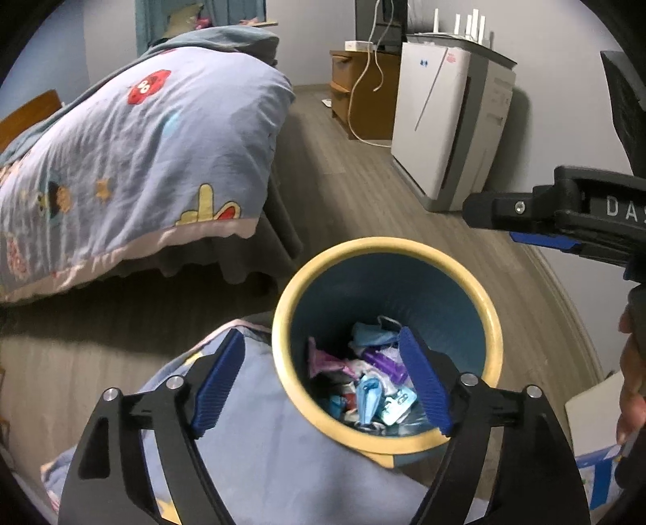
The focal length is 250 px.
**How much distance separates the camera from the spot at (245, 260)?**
44.1 centimeters.

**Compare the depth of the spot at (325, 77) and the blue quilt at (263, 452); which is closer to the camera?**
The blue quilt at (263, 452).

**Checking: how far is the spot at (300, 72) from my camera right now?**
207.9 centimeters.

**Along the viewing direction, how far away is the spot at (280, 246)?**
45.8 centimeters.

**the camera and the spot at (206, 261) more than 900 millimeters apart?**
No.

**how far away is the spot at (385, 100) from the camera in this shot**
100.6 centimeters.

